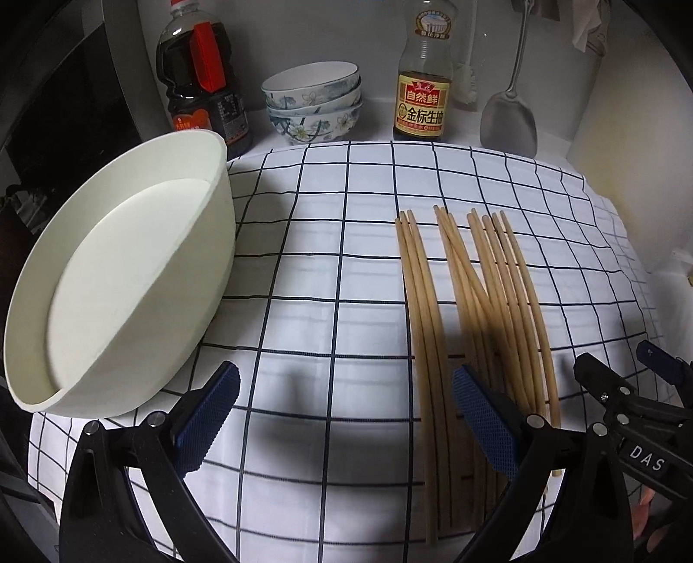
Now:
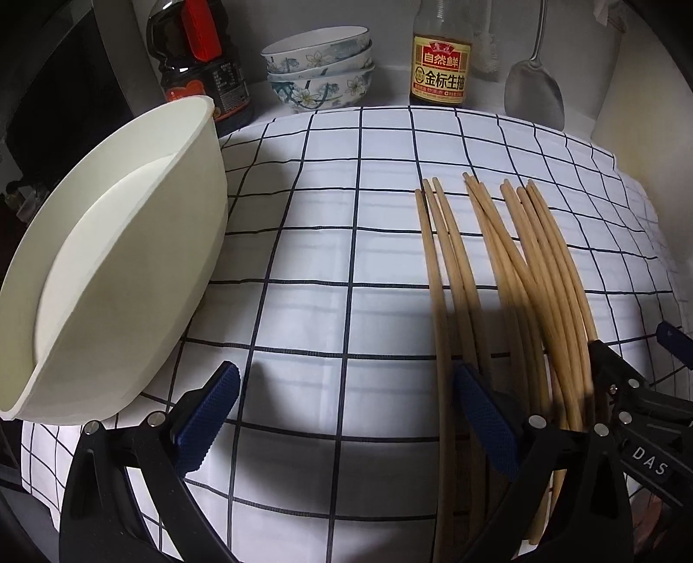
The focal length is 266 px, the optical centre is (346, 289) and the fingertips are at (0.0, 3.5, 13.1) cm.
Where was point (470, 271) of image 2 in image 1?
[434, 290]
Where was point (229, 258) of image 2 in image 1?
[238, 277]
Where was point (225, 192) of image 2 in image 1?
[234, 219]
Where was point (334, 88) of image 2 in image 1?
[326, 125]
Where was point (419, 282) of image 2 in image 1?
[394, 298]
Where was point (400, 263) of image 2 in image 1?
[380, 284]
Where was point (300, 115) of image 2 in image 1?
[295, 148]
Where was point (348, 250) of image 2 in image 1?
[336, 273]
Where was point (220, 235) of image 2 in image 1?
[232, 258]
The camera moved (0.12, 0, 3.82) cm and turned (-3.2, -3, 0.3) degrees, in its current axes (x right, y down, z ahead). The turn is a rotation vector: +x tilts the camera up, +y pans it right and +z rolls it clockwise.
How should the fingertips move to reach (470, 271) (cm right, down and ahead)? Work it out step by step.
In image 1: (434, 290)
Lens distortion: too large to triangulate
Depth by eye ≈ 13.9 cm
Right of the camera ≈ 7.0 cm
Down from the camera ≈ -1.0 cm
Offset = (right, down, depth) − fingertips = (7.0, -1.0, 13.9) − (0.0, 3.5, 13.1) = (7.0, -4.5, 0.8) cm
Is that point where the fingertips would close? no
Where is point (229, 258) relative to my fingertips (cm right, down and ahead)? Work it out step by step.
In image 1: (238, 277)
Lens distortion: too large to triangulate
Depth by eye ≈ 15.7 cm
Right of the camera ≈ -7.5 cm
Down from the camera ≈ -2.0 cm
Offset = (right, down, depth) − fingertips = (-7.5, -2.0, 15.7) − (0.0, 3.5, 13.1) = (-7.5, -5.5, 2.6) cm
Is that point where the fingertips would close? no
